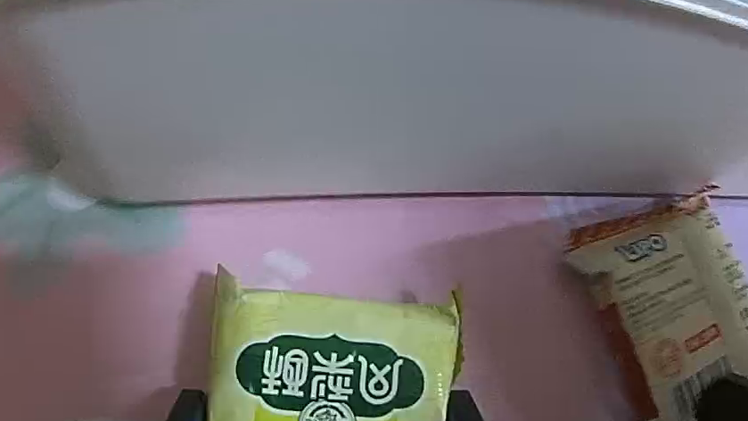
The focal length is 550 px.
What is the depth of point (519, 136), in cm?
12.4
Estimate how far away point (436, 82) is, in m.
0.104
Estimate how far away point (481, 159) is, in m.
0.134
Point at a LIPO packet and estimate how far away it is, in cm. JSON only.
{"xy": [664, 276], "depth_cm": 13.3}
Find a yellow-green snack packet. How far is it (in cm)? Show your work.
Position in the image: (322, 380)
Edge pixels: (212, 358), (449, 390)
Span in the image = sqrt((449 - 212)^2 + (390 - 358)^2) = 239 px
Physical span: about 5.0 cm
Distance = focal length * physical span / span in the image = 550 * 5.0 / 239 = 11.5 cm
